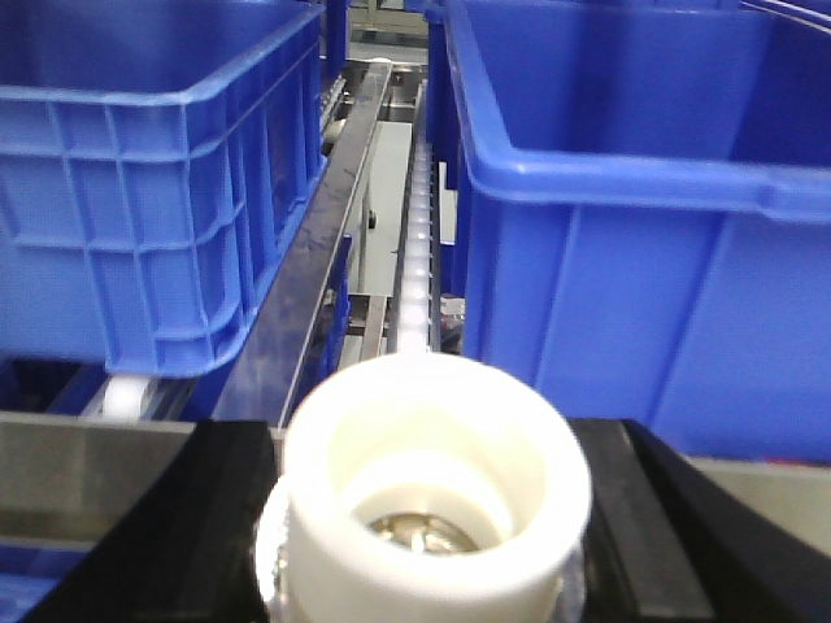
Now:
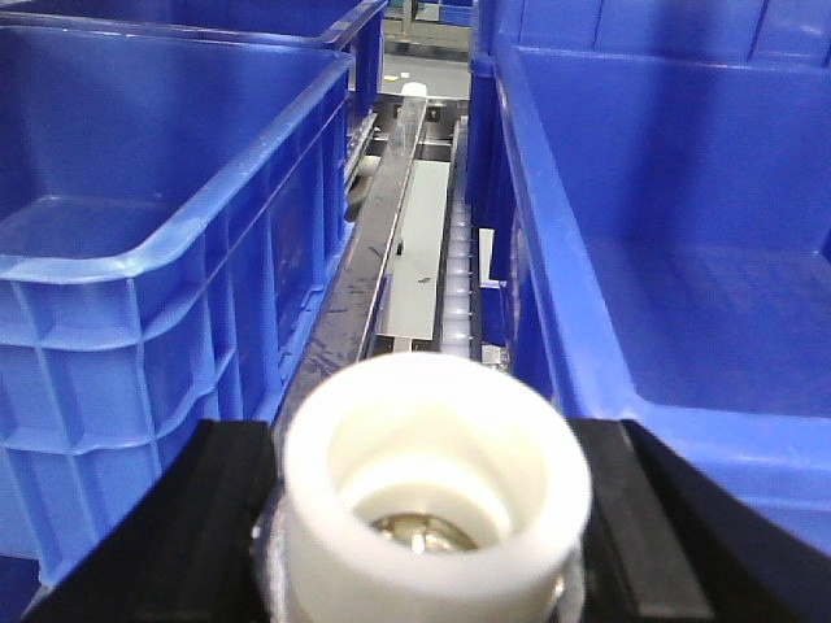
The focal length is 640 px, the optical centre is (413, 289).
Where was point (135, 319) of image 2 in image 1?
[185, 140]
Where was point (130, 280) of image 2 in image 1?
[183, 108]
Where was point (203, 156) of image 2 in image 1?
hidden
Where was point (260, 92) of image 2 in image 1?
[244, 42]
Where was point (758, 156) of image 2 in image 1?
[668, 84]
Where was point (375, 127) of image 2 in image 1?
[345, 92]
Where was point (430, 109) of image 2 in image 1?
[395, 74]
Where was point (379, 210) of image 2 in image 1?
[350, 146]
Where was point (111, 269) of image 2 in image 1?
[170, 98]
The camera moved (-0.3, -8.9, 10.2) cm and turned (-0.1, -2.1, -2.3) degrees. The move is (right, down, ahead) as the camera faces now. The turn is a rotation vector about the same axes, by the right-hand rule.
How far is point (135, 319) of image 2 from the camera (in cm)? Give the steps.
In image 1: (185, 140)
Lens distortion: small
Corrected for the turn = (185, 140) rotated by (0.1, 2.1, 2.3) degrees = (217, 132)
Parallax in y = 132 - 319 = -187 px
Pixels from centre = 132 - 289 = -157 px
Depth = (focal length * move down - pixels from centre * move ahead) / parallax = (640 * (-8.9) - (-157) * 10.2) / (-187) = (-5696 - (-1601.4)) / (-187) = -4094.6 / (-187) = 21.9 cm
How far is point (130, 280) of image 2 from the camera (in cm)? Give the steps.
In image 1: (183, 108)
Lens distortion: small
Corrected for the turn = (183, 108) rotated by (0.1, 2.1, 2.3) degrees = (216, 100)
Parallax in y = 100 - 280 = -180 px
Pixels from centre = 100 - 289 = -189 px
Depth = (focal length * move down - pixels from centre * move ahead) / parallax = (640 * (-8.9) - (-189) * 10.2) / (-180) = (-5696 - (-1927.8)) / (-180) = -3768.2 / (-180) = 20.9 cm
